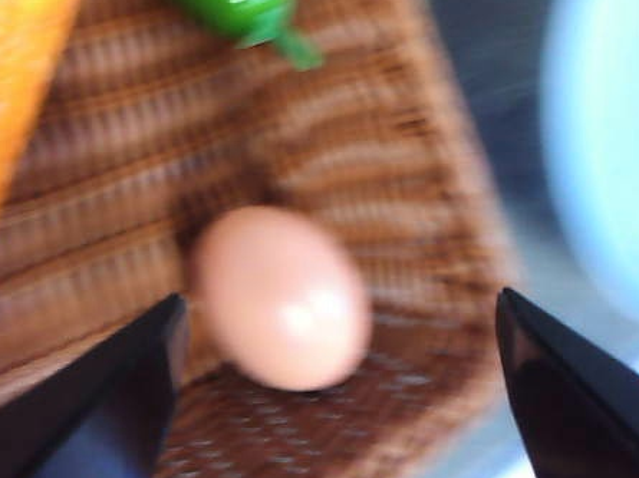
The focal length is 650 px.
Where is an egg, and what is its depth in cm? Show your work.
Location: (280, 289)
Edges: (252, 207), (313, 389)
Size in pixels = √((313 - 252)² + (389 - 207)²) = 192 px
True size ≈ 5.6 cm
Depth = focal length × true size / size in pixels = 650 × 5.6 / 192 = 19.0 cm
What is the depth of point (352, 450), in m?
0.18
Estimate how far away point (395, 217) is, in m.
0.21
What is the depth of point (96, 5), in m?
0.21
